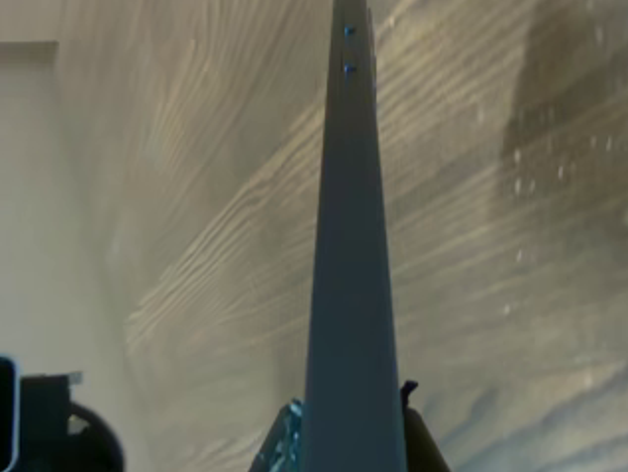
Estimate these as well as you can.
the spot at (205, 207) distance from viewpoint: 510 mm
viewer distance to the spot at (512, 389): 258 mm
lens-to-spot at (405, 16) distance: 268 mm
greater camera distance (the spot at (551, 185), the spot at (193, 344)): the spot at (193, 344)
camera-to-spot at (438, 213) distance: 275 mm
